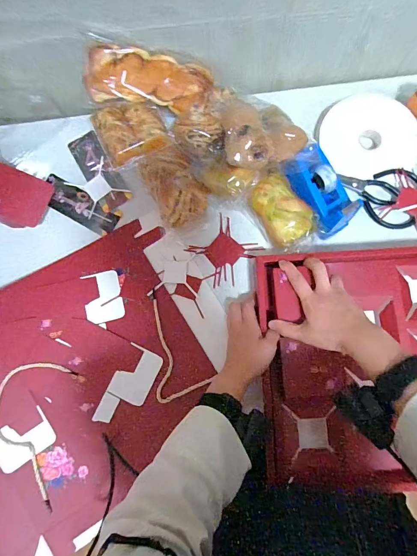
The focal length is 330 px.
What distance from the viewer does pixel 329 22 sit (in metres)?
0.502

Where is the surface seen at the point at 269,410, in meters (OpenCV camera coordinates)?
(0.088, 0.190, 0.469)

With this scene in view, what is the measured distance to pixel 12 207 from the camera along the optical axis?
1.857 feet

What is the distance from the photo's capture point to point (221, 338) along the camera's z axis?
1.759 feet

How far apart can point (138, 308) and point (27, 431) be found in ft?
0.814

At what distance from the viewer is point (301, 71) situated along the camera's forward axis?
580 millimetres

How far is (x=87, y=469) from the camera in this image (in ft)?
1.641

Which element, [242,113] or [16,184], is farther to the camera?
[16,184]

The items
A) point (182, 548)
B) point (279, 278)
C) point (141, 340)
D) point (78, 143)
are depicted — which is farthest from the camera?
point (78, 143)

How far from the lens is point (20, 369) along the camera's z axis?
519 millimetres

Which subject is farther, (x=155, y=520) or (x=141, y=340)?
(x=141, y=340)

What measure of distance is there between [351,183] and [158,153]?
335 millimetres

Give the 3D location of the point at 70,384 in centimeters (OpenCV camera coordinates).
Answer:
(-22.0, 16.9, 52.2)

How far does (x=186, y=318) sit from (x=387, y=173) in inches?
16.63

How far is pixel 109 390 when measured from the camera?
20.42 inches

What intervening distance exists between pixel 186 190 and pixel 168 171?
47 millimetres

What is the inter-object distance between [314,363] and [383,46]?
0.533 meters

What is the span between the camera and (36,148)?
0.622 metres

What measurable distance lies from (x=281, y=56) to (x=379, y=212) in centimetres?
31.0

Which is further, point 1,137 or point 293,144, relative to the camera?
point 1,137

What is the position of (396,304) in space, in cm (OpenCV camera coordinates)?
(29.4, 4.2, 51.1)

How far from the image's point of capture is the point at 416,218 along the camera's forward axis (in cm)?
55.3

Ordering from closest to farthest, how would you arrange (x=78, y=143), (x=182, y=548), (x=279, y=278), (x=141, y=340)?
(x=182, y=548) < (x=279, y=278) < (x=141, y=340) < (x=78, y=143)
